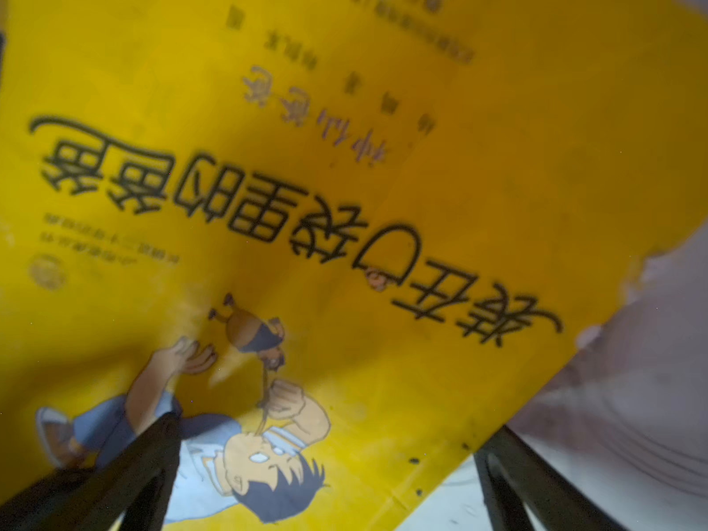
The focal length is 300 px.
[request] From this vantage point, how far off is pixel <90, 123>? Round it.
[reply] 6 centimeters
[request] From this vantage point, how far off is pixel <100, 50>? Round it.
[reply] 5 centimeters
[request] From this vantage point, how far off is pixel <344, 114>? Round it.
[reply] 6 centimeters
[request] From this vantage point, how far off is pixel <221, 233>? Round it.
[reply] 7 centimeters
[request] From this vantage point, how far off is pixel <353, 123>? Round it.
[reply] 6 centimeters
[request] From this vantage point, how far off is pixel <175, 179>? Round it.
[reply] 6 centimeters
